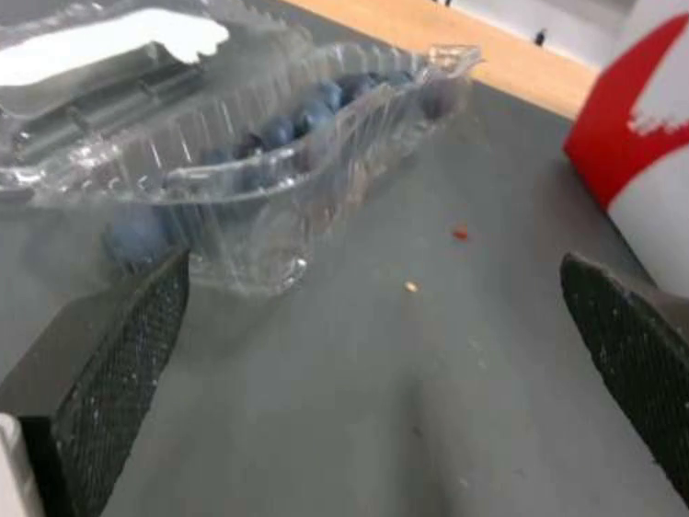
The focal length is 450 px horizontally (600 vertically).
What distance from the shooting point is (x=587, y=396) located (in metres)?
0.183

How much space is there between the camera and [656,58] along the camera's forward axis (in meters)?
0.268

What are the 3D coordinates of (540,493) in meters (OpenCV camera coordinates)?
(0.063, 0.057, 0.147)

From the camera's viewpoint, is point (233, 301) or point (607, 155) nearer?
point (233, 301)

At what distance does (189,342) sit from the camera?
0.142m

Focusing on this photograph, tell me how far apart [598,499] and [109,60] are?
0.257m

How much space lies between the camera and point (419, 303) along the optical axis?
0.188 meters

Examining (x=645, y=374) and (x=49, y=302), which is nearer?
(x=645, y=374)

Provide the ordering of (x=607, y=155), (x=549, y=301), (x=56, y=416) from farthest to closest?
(x=607, y=155) → (x=549, y=301) → (x=56, y=416)

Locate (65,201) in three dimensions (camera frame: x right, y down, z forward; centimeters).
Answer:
(-10.3, -1.6, 16.2)

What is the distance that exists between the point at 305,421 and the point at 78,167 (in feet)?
0.386

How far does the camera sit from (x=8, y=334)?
0.126 m

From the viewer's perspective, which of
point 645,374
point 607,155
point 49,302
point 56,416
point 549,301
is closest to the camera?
point 56,416

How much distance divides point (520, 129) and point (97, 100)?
0.303 m

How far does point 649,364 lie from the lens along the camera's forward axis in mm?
88

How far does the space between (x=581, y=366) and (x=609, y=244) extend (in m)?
0.110

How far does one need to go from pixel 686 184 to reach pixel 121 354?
27.0 centimetres

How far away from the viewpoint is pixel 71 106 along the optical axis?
199 millimetres

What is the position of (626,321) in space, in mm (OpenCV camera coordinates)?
(59, 10, 94)

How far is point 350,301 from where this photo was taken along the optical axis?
0.177 m

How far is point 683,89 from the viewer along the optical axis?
0.797 feet
